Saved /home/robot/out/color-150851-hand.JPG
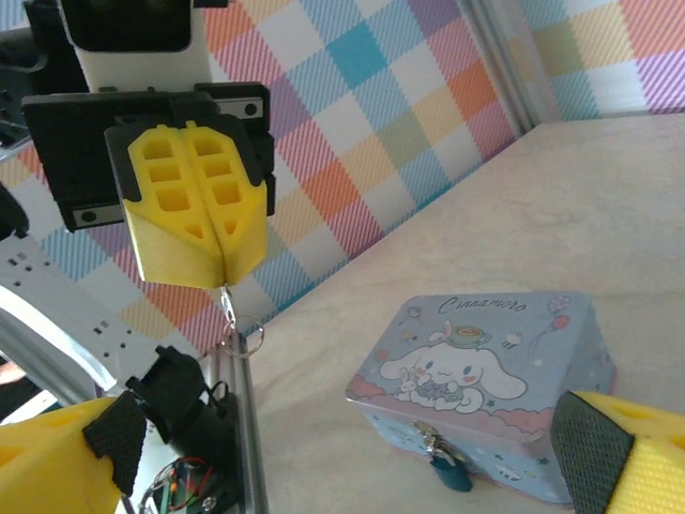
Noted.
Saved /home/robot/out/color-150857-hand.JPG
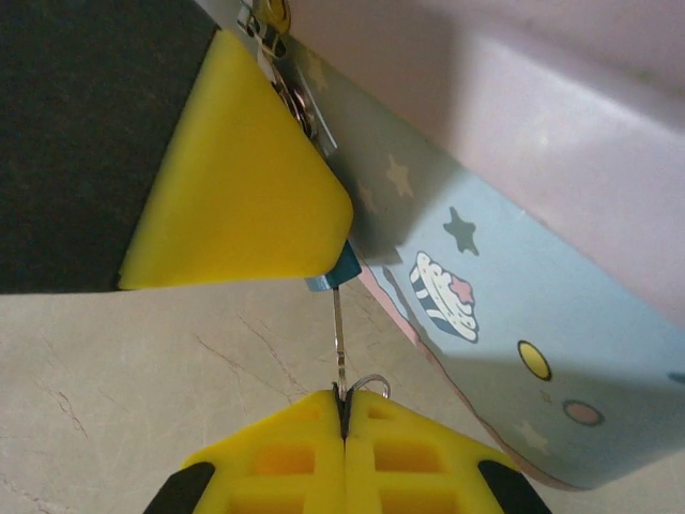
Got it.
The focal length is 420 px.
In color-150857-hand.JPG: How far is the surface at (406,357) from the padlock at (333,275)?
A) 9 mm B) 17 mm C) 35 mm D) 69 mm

D

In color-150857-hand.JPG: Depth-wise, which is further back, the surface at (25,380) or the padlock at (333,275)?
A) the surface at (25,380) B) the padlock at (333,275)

A

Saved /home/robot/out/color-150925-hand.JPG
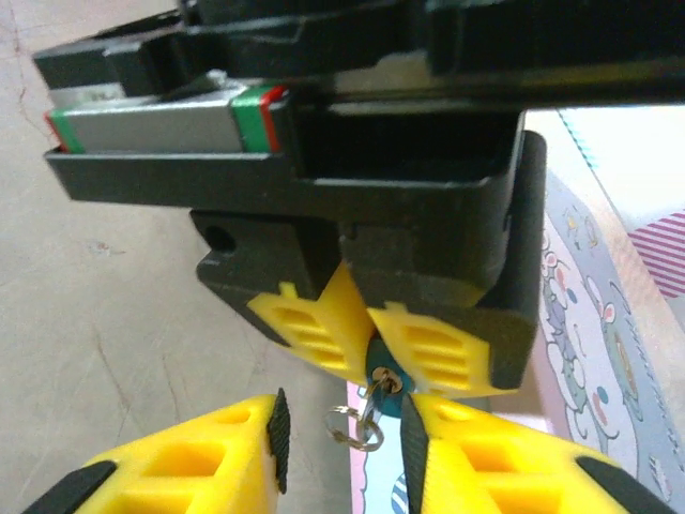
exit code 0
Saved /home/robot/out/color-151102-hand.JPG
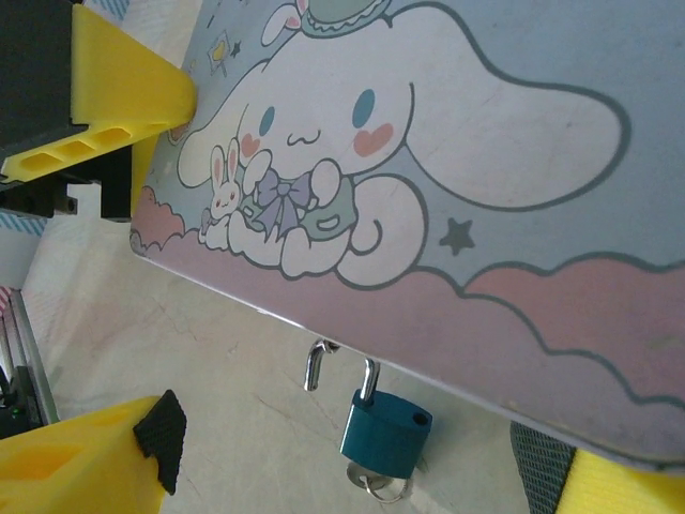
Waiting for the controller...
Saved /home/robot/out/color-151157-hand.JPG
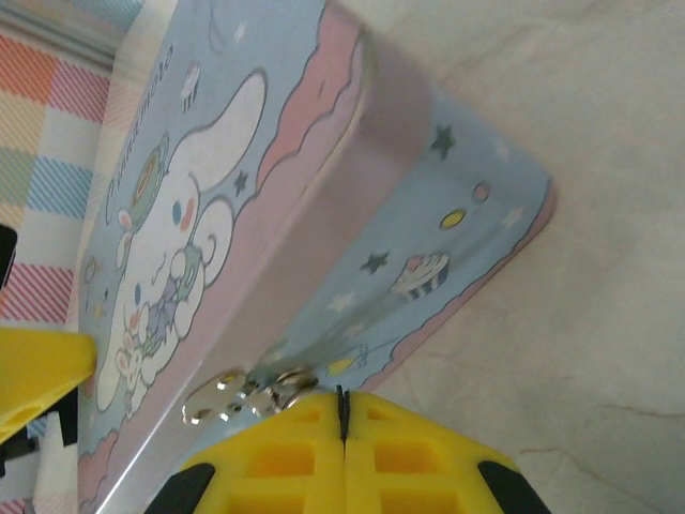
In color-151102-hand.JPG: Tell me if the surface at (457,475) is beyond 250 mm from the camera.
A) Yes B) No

B

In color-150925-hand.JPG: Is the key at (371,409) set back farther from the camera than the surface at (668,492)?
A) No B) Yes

A

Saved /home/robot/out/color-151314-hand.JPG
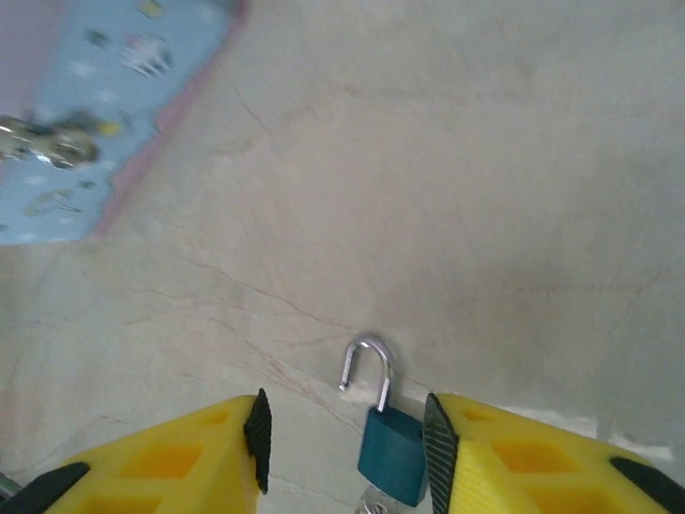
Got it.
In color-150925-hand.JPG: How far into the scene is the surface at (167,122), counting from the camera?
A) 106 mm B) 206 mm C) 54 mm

C

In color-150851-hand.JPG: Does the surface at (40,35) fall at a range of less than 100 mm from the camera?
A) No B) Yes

A

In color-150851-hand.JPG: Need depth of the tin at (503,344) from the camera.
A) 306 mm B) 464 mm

A

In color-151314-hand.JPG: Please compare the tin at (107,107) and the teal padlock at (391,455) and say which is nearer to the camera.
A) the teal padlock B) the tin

A

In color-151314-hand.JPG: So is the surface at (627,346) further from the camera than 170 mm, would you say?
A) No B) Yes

A

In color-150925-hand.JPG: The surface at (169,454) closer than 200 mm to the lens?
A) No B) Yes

B

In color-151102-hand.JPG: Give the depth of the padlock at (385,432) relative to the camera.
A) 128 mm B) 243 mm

A

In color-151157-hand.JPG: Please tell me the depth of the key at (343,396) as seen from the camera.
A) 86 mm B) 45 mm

A

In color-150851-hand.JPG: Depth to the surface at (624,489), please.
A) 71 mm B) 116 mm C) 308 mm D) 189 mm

A

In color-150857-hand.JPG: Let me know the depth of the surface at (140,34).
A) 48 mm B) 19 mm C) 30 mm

A

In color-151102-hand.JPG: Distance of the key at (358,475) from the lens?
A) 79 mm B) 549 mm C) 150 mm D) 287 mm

C

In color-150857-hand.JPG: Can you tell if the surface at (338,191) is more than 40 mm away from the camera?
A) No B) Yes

B

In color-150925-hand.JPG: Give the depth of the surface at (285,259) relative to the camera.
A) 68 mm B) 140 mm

A

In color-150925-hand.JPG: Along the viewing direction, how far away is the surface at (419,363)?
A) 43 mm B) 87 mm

B

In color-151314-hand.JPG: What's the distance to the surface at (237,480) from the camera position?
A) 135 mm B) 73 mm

B

